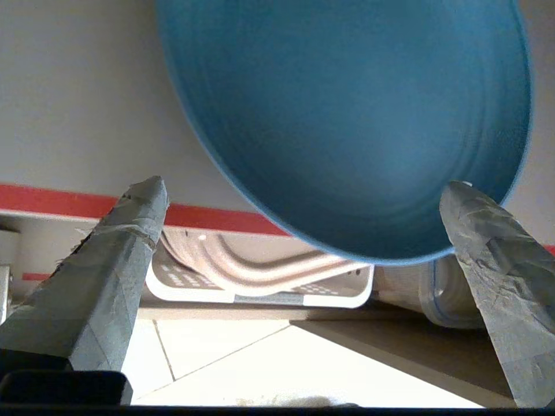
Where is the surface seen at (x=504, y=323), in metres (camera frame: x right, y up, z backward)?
(0.055, -0.028, -0.091)

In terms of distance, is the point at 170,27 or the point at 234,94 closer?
the point at 170,27

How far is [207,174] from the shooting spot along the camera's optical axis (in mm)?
157

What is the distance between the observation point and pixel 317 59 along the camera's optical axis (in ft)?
0.604

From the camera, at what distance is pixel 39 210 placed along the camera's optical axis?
5.23 inches

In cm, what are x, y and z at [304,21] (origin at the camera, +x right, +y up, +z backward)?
(1.3, 9.1, -18.3)

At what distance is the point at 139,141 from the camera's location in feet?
0.482

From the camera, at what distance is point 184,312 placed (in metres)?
0.525

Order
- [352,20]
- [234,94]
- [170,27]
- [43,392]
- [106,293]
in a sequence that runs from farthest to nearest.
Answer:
[352,20]
[234,94]
[170,27]
[106,293]
[43,392]

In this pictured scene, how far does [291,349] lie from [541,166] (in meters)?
0.556

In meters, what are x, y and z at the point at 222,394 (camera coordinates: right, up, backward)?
(-0.095, -0.320, -0.639)

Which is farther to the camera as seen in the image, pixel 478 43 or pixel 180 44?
pixel 478 43

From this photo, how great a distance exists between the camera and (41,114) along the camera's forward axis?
134mm

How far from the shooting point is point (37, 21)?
13.5 centimetres

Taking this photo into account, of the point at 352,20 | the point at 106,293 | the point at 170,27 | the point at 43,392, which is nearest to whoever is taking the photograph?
the point at 43,392

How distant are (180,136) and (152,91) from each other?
0.021m

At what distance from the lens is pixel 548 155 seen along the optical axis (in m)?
0.251

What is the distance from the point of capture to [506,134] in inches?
8.17

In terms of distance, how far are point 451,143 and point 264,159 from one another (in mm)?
112

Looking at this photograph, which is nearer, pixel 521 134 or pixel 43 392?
pixel 43 392

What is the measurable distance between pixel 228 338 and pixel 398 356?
0.348 m

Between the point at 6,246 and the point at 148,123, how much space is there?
39.1cm

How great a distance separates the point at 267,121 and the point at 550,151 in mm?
205
